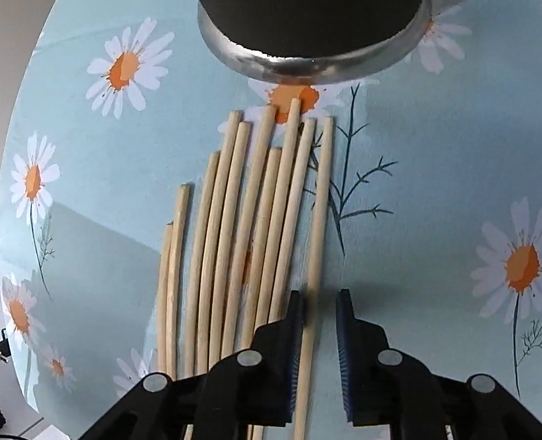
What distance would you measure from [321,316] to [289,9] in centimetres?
12.1

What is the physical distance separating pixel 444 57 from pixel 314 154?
0.08 metres

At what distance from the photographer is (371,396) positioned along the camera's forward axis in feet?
0.22

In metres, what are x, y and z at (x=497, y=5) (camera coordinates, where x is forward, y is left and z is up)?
(0.102, -0.119, 0.124)

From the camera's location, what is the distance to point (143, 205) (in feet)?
0.47

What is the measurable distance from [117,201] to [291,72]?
106 millimetres

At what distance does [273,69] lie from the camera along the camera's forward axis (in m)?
0.12

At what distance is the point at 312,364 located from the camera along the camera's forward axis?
13.0 cm

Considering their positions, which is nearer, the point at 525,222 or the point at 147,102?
the point at 525,222

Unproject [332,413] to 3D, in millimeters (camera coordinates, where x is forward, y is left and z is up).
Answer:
(129, -27, -98)

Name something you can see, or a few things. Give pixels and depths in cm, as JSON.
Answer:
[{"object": "chopsticks", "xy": [241, 244], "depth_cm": 13.1}]

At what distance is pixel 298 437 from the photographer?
13.3 centimetres

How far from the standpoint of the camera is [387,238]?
0.12m

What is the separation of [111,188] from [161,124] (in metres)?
0.04

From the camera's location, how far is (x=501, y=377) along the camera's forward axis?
4.37 inches

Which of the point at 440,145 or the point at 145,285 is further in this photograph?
the point at 145,285

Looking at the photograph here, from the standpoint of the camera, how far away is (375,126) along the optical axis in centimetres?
12.0

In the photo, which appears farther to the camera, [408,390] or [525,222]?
[525,222]
